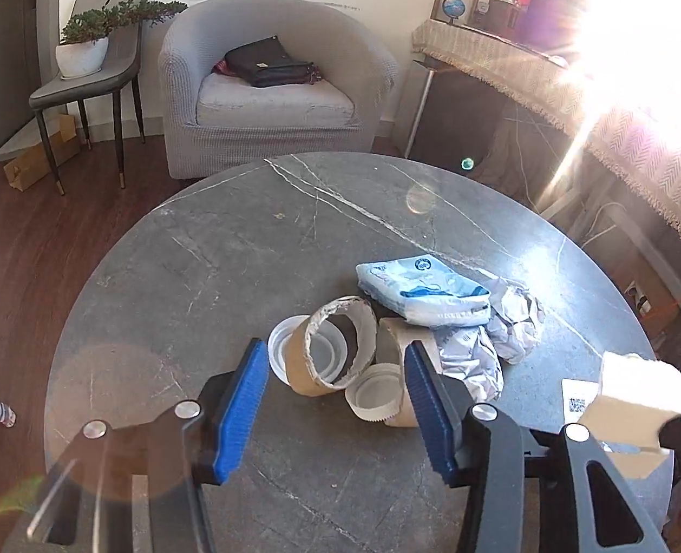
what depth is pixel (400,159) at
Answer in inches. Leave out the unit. 14.1
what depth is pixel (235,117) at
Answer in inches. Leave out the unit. 32.8
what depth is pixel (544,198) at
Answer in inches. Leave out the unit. 49.5
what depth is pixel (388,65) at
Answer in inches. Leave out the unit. 33.0
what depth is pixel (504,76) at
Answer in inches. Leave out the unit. 34.9
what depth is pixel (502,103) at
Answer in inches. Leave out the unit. 52.8
